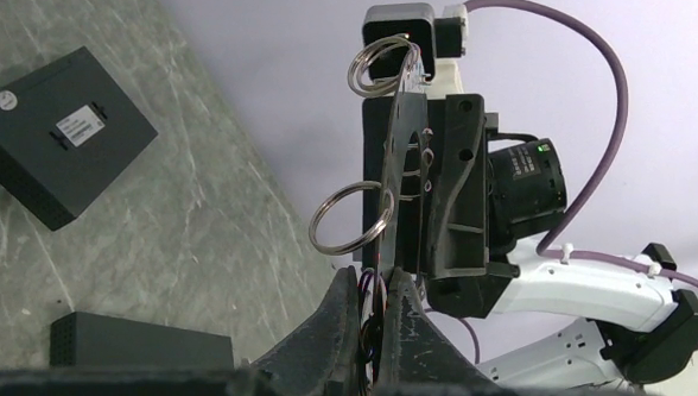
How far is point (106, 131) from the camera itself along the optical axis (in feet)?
1.564

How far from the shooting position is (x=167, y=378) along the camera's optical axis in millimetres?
36

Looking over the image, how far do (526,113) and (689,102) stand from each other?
239 mm

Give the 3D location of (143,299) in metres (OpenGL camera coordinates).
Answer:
(-0.177, -0.088, -0.460)

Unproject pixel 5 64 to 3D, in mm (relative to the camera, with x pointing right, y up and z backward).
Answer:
(-276, 107, -446)

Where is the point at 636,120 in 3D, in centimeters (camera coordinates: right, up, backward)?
(43.1, 11.6, -73.0)

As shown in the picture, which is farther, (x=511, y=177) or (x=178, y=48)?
(x=178, y=48)

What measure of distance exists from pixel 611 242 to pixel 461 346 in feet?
1.079

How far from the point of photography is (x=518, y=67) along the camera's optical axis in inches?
28.47

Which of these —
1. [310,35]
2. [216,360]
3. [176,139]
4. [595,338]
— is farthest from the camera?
[310,35]

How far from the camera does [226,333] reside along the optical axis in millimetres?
536

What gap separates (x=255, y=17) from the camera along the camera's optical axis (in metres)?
0.751

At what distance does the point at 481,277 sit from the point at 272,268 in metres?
0.343

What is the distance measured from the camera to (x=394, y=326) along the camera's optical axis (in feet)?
0.316

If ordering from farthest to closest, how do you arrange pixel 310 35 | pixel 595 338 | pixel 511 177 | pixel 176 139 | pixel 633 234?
pixel 633 234 → pixel 310 35 → pixel 176 139 → pixel 595 338 → pixel 511 177

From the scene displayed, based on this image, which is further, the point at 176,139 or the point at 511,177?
the point at 176,139

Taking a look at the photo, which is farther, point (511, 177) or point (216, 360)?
point (216, 360)

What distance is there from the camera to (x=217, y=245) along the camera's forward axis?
0.589 metres

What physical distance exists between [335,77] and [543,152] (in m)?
0.467

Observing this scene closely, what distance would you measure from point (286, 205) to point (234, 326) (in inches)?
10.35

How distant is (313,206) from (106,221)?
0.420 meters

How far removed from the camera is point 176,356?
43.0 cm

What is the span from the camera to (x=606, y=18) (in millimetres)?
681
